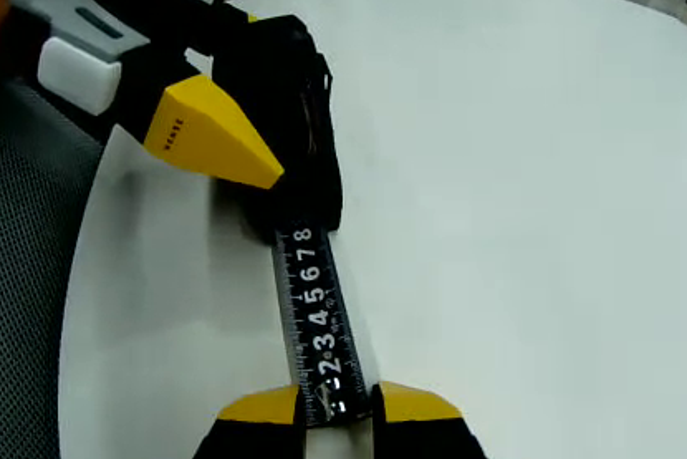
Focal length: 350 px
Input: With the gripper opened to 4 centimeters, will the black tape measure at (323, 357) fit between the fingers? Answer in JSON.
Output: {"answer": true}
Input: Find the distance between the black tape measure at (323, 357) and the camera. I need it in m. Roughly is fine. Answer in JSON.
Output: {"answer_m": 0.12}
